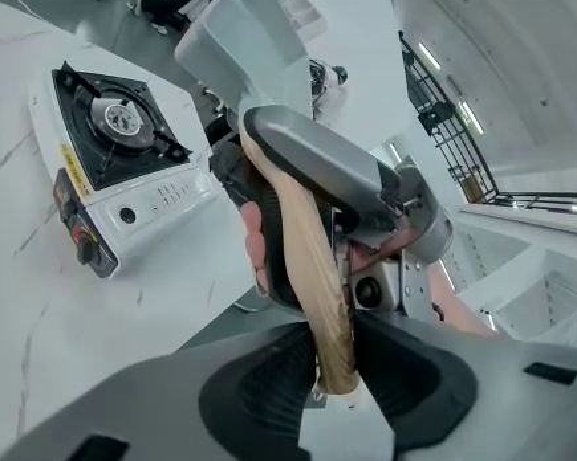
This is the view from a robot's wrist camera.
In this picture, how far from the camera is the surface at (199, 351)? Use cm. 7.1 centimeters.
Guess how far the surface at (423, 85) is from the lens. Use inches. 111.6 inches.
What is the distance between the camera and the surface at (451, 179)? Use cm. 300.8 centimeters.
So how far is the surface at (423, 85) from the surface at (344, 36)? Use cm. 233.3 centimeters.
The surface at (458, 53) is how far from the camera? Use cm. 271.0 centimeters.
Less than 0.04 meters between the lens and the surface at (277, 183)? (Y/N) N.
